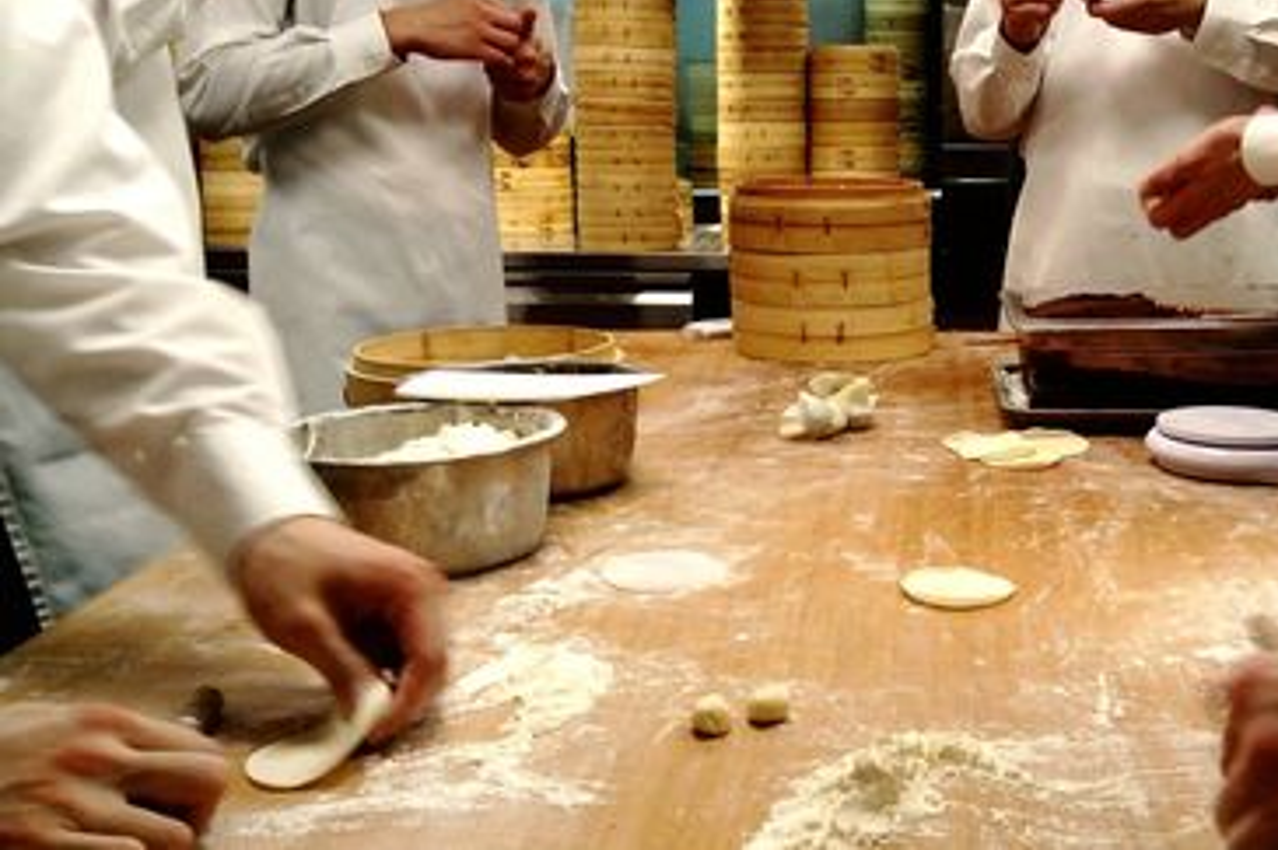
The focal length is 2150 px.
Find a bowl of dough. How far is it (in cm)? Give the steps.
Position in the image: (439, 477)
Edge pixels: (295, 442), (544, 494)
Apparent span = √((544 − 295)² + (494 − 442)²) = 254 px
True span ≈ 23.0 cm
Depth = focal length × true span / apparent span = 2150 × 23.0 / 254 = 194.7 cm
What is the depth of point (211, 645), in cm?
181.8
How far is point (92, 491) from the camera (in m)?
2.391
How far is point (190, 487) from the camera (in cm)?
173.8
